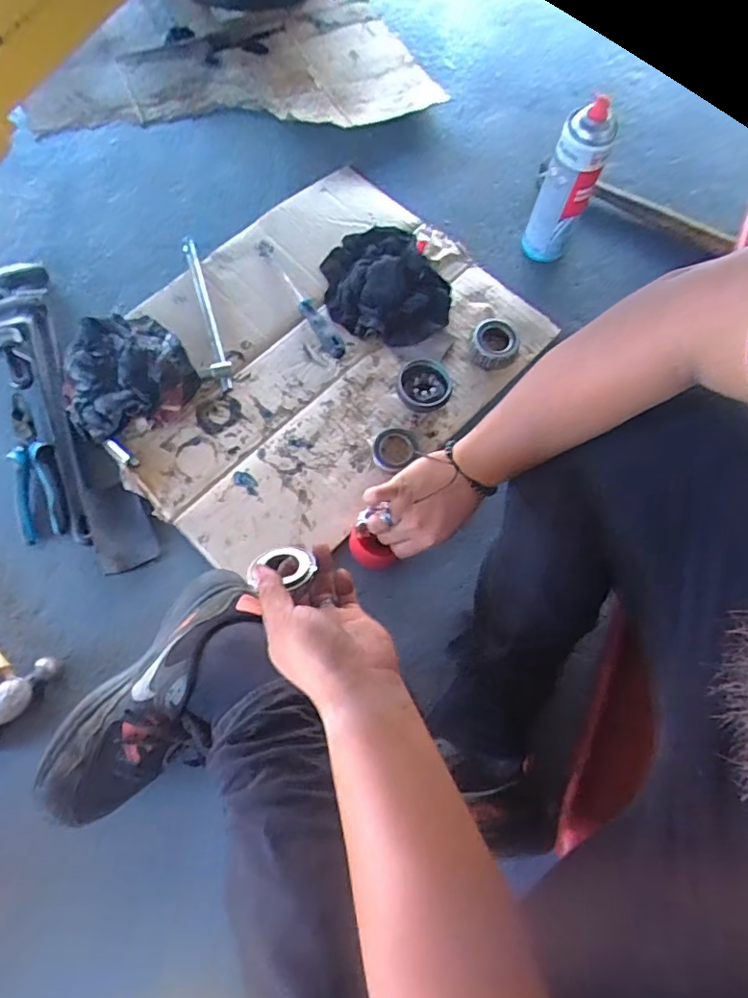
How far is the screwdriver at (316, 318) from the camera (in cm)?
77.0
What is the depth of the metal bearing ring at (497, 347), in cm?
76.3
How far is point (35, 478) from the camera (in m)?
0.68
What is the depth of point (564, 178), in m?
0.71
